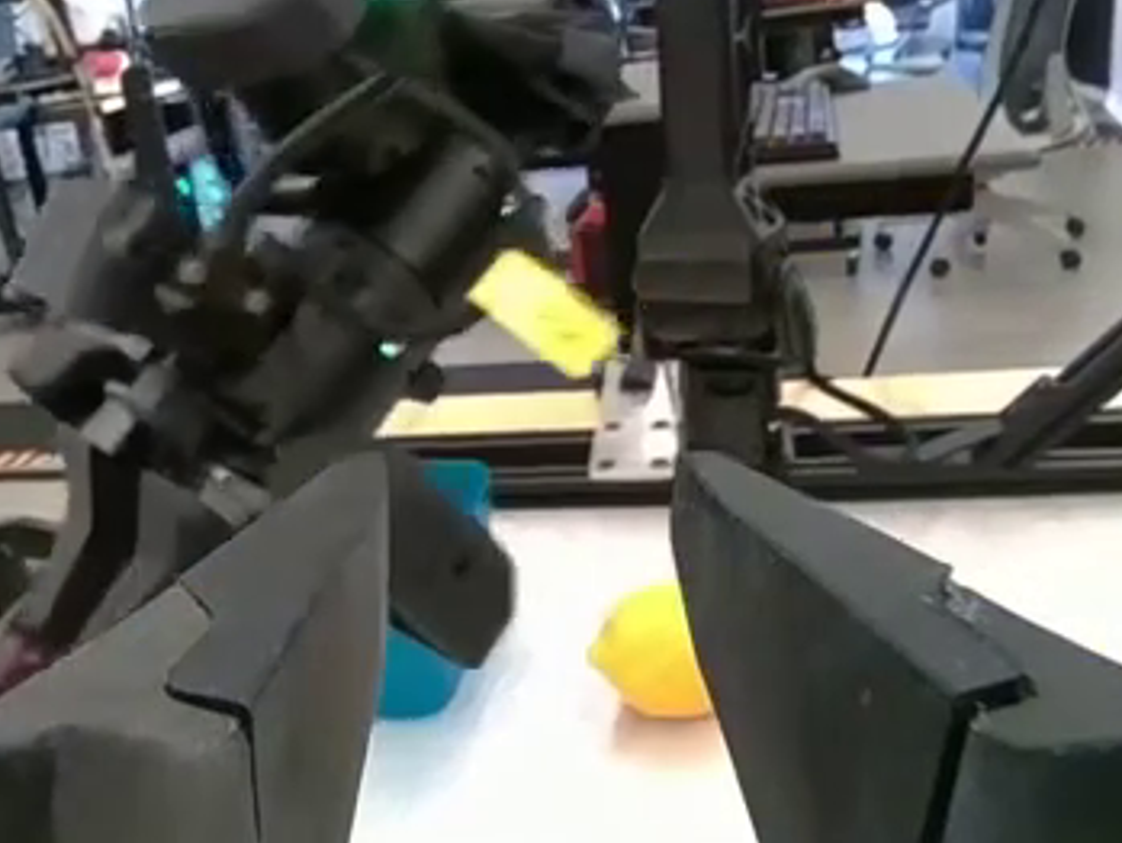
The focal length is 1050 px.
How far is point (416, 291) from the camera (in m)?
0.28
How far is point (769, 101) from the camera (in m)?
1.33
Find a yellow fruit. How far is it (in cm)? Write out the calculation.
Position in the image: (641, 654)
Edges: (627, 601), (659, 715)
Apparent span = sqrt((659 - 627)^2 + (715 - 601)^2) = 118 px
Real span ≈ 4.6 cm
Distance from the camera = focal length * real span / apparent span = 1050 * 4.6 / 118 = 40.9 cm
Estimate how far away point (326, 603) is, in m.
0.07
